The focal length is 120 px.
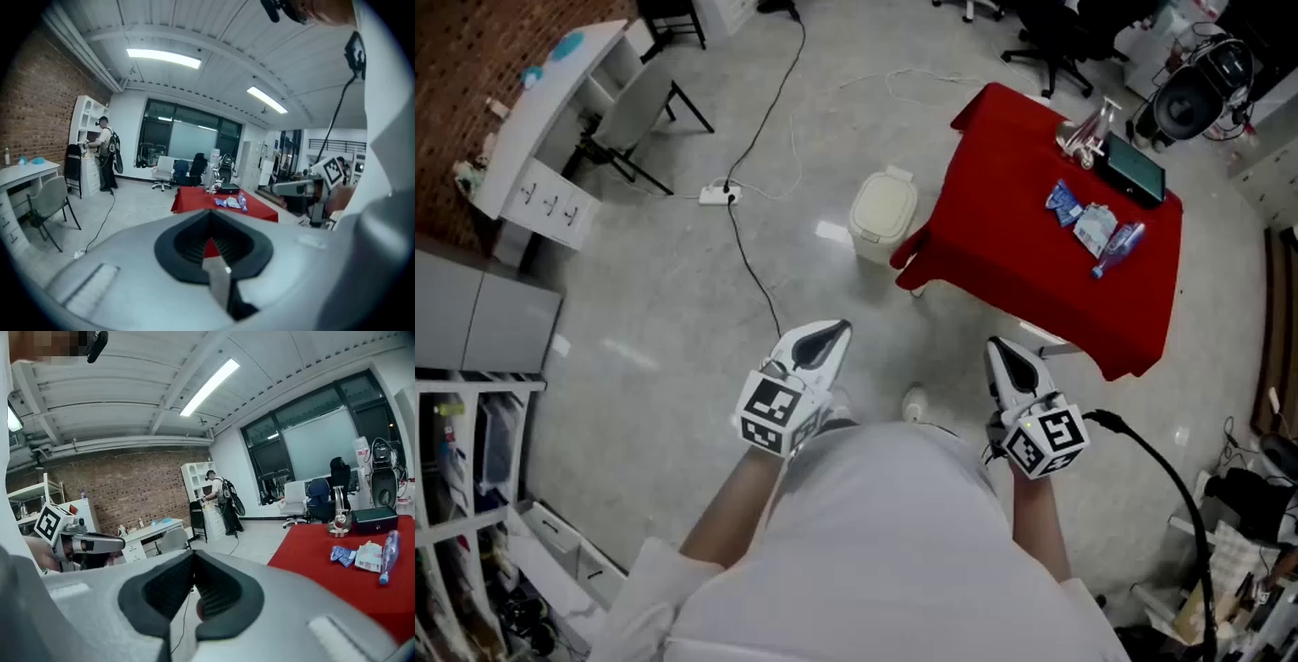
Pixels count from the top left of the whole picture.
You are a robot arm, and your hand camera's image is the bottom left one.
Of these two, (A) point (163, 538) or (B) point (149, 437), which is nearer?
(A) point (163, 538)

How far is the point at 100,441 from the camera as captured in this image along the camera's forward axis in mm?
1462

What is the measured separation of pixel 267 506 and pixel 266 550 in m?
1.361

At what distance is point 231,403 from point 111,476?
3048 mm

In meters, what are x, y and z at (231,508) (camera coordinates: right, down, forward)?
(0.525, 0.262, 2.547)

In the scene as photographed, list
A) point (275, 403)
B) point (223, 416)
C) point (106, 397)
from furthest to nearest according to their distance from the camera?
point (223, 416), point (275, 403), point (106, 397)

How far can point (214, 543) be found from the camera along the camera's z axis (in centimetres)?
249.2

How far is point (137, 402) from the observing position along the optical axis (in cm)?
142.9

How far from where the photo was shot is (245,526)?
3004mm

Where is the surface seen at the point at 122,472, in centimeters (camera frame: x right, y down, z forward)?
(-172.3, -48.6, 203.5)

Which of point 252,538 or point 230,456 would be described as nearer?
point 252,538

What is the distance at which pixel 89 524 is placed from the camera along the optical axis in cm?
118.4

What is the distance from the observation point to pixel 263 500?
9.953ft

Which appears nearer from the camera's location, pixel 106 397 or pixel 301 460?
pixel 106 397

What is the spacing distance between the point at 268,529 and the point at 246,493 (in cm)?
109.9

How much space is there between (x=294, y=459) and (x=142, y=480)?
342.3 centimetres

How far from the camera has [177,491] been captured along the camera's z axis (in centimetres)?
283.8

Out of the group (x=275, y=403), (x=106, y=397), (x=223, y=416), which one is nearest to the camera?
(x=106, y=397)

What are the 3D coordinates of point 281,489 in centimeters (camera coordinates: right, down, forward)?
(187.6, -15.6, 280.9)

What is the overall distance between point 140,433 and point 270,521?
374.1 centimetres

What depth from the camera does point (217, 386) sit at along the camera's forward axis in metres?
1.277

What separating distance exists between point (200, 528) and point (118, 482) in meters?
2.002

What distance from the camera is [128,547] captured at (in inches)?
61.53
